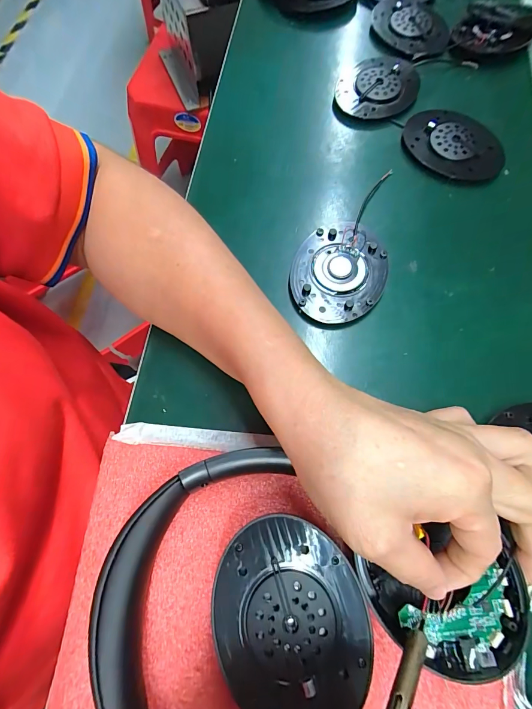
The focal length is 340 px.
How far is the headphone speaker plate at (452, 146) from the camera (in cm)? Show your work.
Edge pixels: (406, 121), (501, 170)
Actual size ≈ 9.1 cm
Size in pixels = √((501 - 406)² + (170 - 121)²) = 107 px
Depth = focal length · actual size / size in pixels = 340 · 9.1 / 107 = 28.9 cm
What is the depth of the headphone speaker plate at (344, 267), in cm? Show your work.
Edge pixels: (338, 223), (338, 325)
Actual size ≈ 7.5 cm
Size in pixels = 325 - 223 = 102 px
Depth = focal length · actual size / size in pixels = 340 · 7.5 / 102 = 25.0 cm
